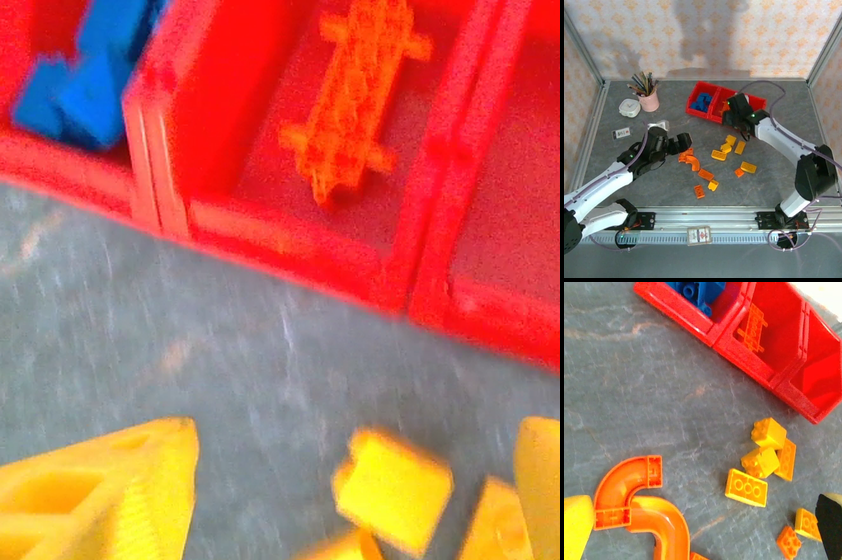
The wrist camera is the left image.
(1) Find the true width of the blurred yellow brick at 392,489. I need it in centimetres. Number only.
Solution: 4.4
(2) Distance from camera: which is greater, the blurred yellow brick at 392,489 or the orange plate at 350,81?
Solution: orange plate
